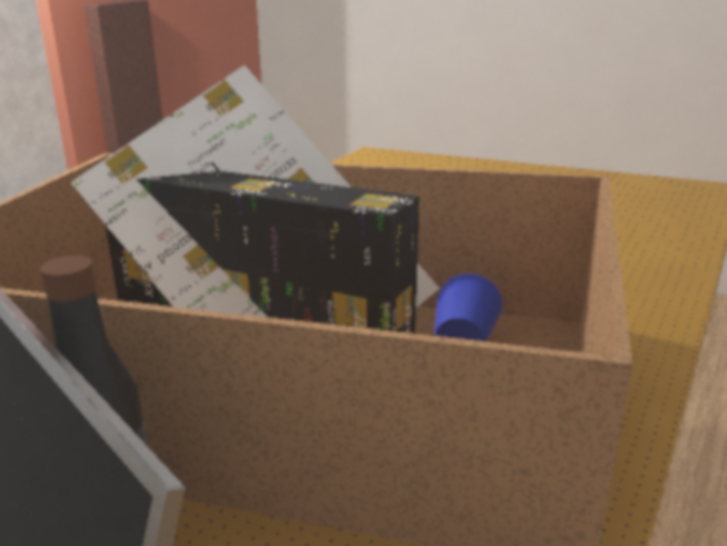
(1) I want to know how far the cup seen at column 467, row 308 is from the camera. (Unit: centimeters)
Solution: 75.9
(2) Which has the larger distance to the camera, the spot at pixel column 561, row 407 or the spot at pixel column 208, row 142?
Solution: spot at pixel column 208, row 142
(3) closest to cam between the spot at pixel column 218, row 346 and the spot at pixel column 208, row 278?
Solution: spot at pixel column 218, row 346
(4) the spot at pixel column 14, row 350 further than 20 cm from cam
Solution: yes
